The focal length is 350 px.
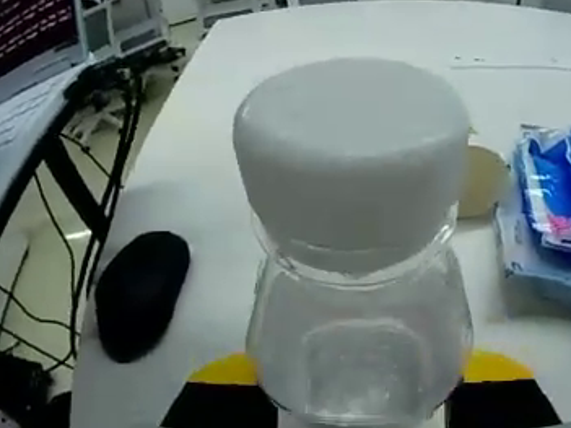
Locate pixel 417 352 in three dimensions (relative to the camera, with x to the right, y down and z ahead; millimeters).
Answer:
(28, 32, 69)

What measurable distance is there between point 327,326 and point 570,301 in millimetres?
191

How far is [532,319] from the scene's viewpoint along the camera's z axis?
0.171 metres

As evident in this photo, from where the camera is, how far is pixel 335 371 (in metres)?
0.071

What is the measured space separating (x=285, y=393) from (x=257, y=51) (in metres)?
0.641

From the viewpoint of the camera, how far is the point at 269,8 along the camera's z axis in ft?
6.446

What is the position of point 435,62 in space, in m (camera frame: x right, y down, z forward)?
(0.229, -0.244, 0.472)

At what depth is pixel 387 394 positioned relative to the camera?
0.225ft

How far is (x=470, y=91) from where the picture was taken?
389 millimetres

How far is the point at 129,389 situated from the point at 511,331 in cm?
25.0

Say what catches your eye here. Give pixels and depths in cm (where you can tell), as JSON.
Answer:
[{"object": "clear jar", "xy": [355, 303]}, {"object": "white table", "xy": [368, 44], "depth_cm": 56.2}, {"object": "blue packet", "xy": [566, 200], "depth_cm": 20.0}, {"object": "black mouse", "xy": [139, 293], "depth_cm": 22.0}, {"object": "cream tape roll", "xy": [483, 178], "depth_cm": 21.6}]

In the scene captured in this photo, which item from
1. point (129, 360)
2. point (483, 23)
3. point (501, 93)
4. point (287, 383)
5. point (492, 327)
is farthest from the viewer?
point (483, 23)

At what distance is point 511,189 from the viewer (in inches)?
9.21

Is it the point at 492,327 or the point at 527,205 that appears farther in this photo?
the point at 527,205

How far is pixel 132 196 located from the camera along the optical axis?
1.109 ft

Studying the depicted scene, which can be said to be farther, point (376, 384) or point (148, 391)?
point (148, 391)

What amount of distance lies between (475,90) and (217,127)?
1.126 ft

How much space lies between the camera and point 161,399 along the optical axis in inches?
7.28
